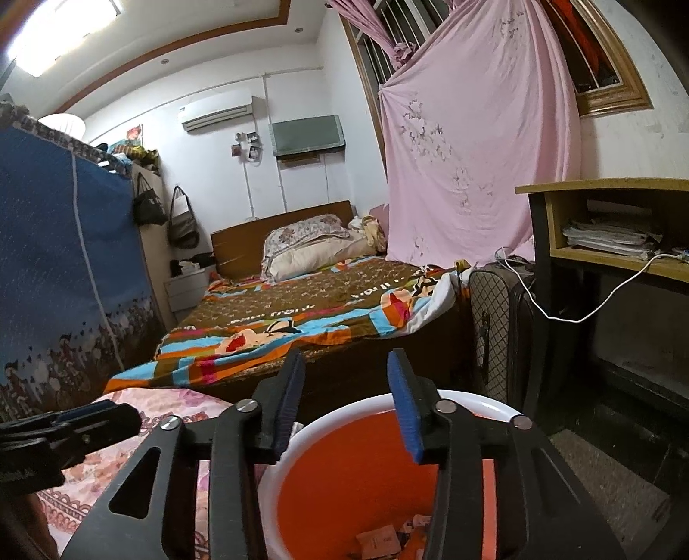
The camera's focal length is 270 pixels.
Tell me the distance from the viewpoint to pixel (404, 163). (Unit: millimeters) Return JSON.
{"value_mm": 1488}
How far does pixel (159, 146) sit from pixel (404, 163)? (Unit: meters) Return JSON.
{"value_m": 2.540}
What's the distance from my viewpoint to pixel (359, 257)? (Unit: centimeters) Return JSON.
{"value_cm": 206.5}
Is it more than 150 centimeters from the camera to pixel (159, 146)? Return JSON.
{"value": true}
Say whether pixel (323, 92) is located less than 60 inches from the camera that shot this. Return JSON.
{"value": false}
